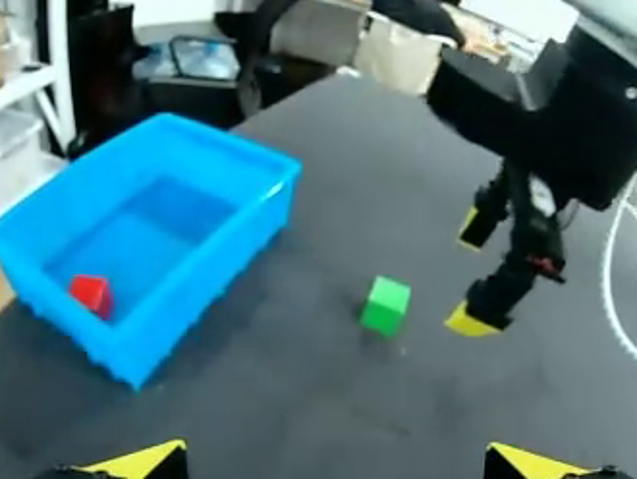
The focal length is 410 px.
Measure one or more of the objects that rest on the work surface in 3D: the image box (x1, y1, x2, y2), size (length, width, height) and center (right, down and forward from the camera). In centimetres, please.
1. green cube: [361, 276, 411, 336], [3.3, 3.2, 2.9], [5.5, 5.6, 32.5] cm

